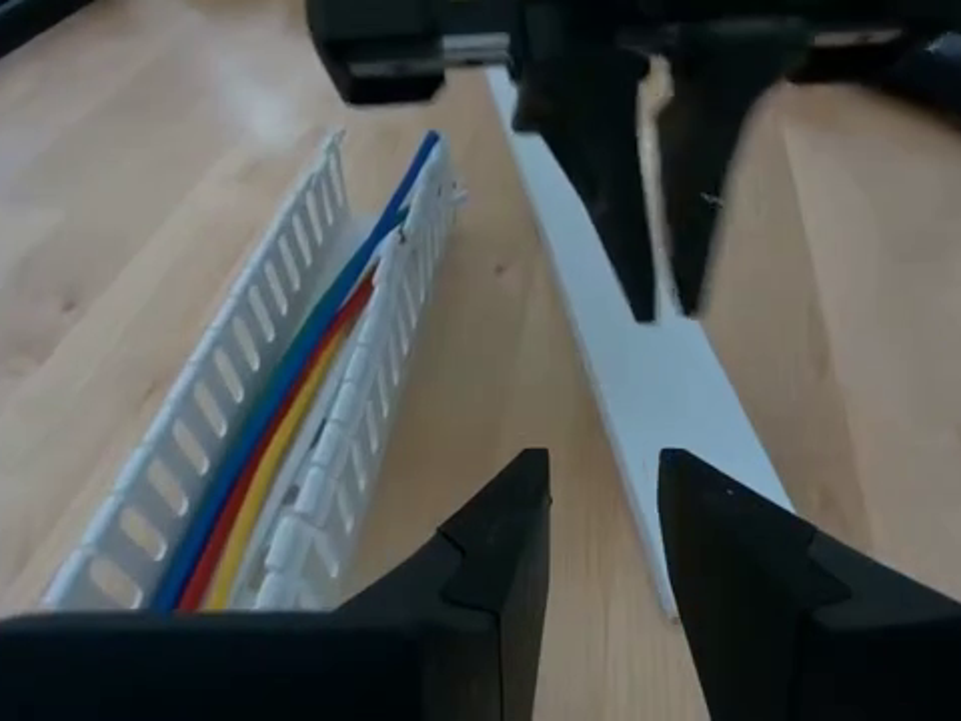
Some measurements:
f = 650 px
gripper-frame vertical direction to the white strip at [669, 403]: down
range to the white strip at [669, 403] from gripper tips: 5.4 inches
